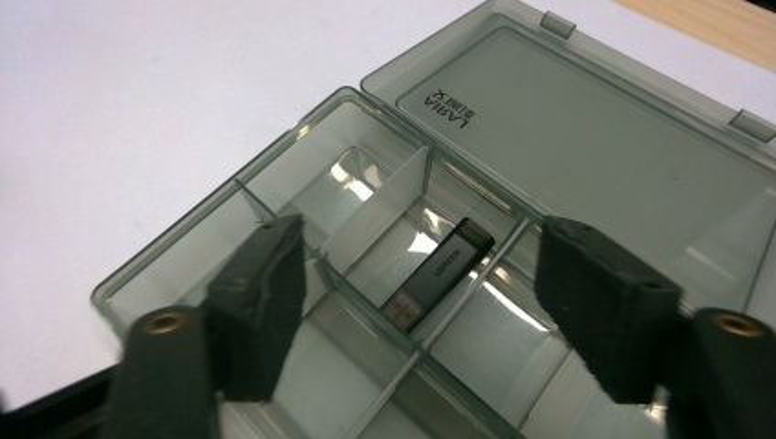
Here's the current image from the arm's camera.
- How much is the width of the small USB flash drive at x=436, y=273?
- 1.6 cm
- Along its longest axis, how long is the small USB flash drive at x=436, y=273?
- 5.8 cm
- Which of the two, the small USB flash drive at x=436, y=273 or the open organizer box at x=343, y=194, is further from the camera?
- The open organizer box
